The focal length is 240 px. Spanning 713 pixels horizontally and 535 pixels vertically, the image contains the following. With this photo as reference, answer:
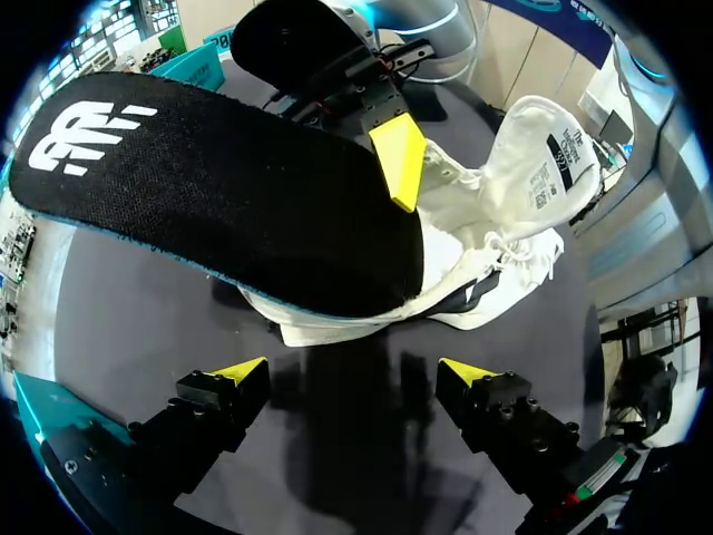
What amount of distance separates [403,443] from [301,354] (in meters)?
0.117

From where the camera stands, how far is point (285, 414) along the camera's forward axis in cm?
16.5

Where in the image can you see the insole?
[223, 190]

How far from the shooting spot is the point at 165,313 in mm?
188

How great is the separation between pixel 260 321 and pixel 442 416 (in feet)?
0.594

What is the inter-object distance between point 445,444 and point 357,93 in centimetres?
27.1

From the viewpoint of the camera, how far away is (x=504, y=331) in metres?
0.195

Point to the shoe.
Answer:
[480,279]

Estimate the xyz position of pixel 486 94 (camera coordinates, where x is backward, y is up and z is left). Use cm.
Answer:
(-151.5, 173.5, -127.7)

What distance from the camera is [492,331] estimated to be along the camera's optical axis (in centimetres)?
19.5

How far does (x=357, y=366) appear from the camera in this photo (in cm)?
18.3

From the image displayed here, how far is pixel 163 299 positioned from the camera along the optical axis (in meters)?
0.193

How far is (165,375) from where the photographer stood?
164 millimetres

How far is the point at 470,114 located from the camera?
34.5cm

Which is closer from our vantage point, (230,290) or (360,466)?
(360,466)

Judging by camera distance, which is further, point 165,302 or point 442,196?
point 165,302

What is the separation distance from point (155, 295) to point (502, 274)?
0.339 metres

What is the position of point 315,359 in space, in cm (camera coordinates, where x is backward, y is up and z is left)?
(-18.3, -7.1, 3.2)

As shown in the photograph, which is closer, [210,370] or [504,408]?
[504,408]
